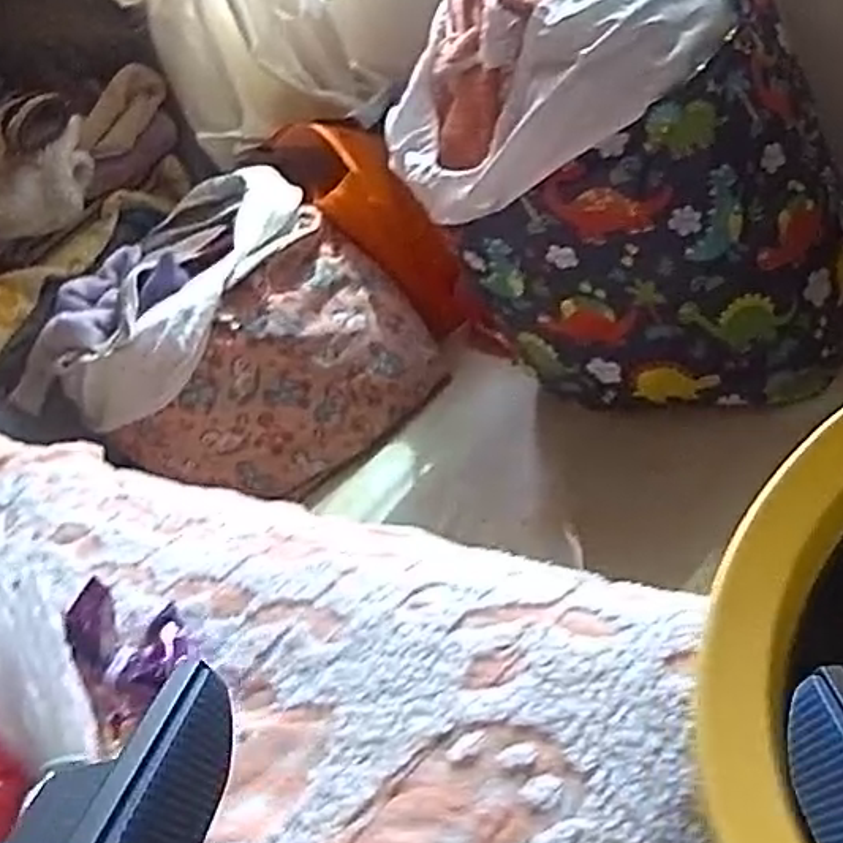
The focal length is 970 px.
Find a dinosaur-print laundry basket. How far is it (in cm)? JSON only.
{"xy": [688, 258], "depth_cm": 109.4}
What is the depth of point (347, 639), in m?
0.343
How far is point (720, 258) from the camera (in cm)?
109.5
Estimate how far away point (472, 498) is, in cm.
133.2
